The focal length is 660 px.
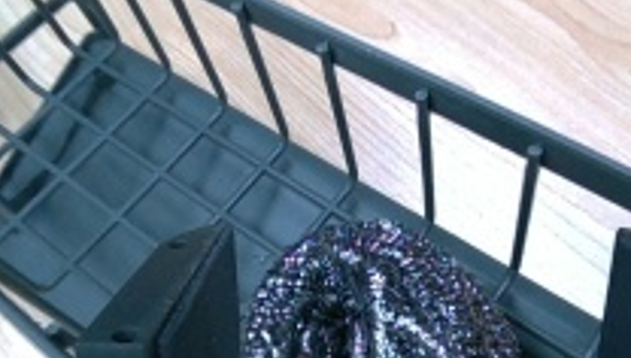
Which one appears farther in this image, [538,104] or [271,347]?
[538,104]

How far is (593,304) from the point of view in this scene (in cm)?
21.0

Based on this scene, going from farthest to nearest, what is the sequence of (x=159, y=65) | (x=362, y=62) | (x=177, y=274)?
1. (x=159, y=65)
2. (x=362, y=62)
3. (x=177, y=274)

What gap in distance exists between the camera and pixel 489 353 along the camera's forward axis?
0.12 metres

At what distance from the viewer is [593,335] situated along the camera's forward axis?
166 mm

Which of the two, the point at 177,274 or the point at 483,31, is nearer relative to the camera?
the point at 177,274

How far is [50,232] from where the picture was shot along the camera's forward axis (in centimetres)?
23.8

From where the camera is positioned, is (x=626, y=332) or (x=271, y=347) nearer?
(x=626, y=332)

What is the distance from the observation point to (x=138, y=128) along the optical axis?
9.48 inches

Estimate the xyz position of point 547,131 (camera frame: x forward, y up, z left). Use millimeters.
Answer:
(125, 9, -45)

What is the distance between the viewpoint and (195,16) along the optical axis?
316mm

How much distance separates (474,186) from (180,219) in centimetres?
10.5

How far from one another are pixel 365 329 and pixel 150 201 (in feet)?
0.44

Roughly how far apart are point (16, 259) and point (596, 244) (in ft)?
0.66

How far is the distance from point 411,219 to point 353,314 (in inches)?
3.82

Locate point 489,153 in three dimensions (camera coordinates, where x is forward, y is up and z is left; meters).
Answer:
(0.246, 0.009, -0.066)

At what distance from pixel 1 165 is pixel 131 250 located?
0.246ft

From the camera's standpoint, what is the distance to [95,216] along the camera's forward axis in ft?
0.77

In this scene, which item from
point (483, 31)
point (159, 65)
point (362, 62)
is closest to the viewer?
point (362, 62)

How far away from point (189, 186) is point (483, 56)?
131mm

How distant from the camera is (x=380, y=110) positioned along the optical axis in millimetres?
266

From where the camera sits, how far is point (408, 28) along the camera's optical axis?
0.29m

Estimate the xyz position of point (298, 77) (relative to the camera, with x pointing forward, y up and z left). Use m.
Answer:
(0.285, 0.042, 0.006)
